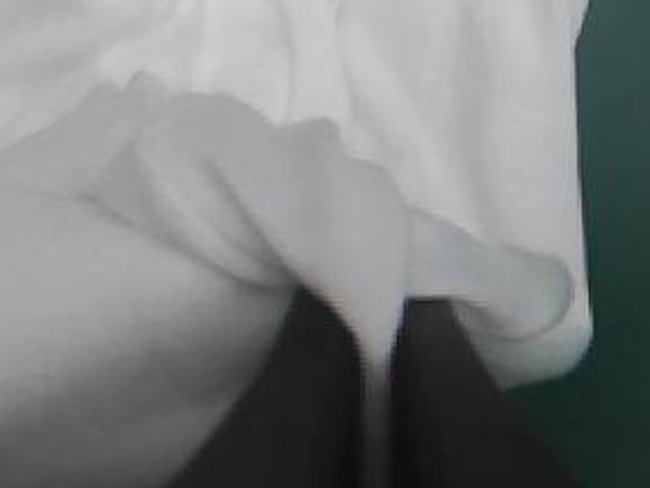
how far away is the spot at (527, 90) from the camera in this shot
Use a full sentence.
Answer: The depth of the spot at (527, 90) is 20.8 centimetres.
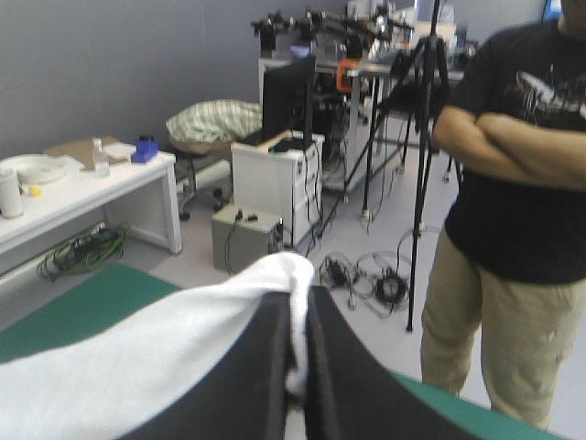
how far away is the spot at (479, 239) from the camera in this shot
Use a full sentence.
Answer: The depth of the spot at (479, 239) is 102.7 centimetres.
